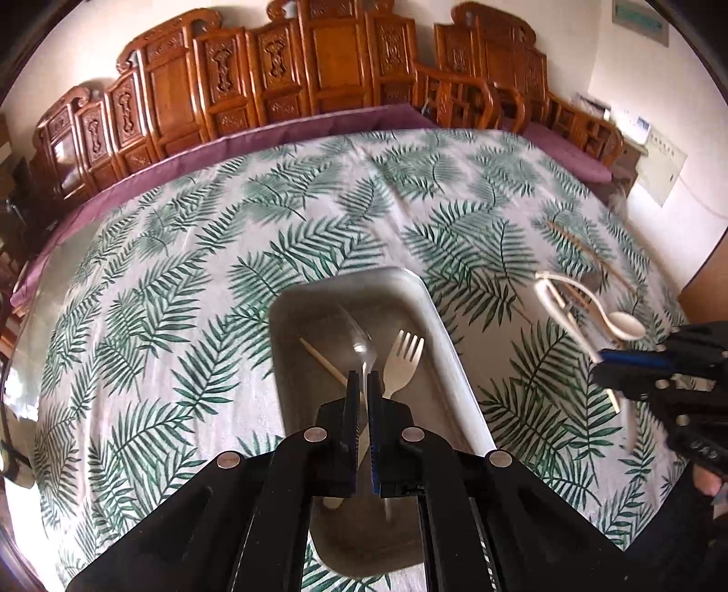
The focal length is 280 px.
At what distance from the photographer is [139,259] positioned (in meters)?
0.325

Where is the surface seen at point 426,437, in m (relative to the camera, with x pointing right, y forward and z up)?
(0.019, 0.078, -0.039)

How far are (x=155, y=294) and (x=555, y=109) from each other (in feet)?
5.941

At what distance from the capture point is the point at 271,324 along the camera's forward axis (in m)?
0.198

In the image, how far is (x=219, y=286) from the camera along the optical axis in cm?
28.8

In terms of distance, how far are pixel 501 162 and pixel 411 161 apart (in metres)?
0.201

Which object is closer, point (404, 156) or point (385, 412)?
point (385, 412)

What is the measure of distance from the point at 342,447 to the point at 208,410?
0.192 m

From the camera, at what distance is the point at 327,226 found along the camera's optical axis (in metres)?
0.339

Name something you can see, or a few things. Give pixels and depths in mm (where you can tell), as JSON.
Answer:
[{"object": "clear plastic utensil", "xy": [359, 348]}, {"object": "metal tray", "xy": [455, 364], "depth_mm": 182}, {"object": "chopstick", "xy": [323, 359], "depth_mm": 228}, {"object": "cream fork", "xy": [403, 359], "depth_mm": 225}]

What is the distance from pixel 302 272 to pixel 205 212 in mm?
230

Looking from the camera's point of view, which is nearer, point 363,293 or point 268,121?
point 363,293

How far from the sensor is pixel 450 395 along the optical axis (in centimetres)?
21.0

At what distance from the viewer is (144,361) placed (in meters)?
0.234

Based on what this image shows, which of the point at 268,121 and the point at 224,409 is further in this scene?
the point at 268,121

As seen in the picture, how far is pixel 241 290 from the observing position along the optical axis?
28.4 centimetres

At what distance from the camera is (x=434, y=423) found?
0.203m

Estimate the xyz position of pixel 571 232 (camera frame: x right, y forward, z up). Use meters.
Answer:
(0.334, 0.346, 0.124)
